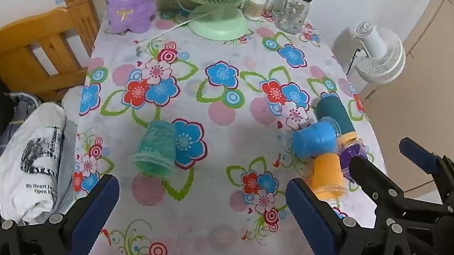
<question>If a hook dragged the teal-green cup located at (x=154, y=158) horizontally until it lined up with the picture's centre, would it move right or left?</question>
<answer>right</answer>
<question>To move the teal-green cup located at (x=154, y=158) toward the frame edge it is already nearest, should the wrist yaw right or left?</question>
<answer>right</answer>
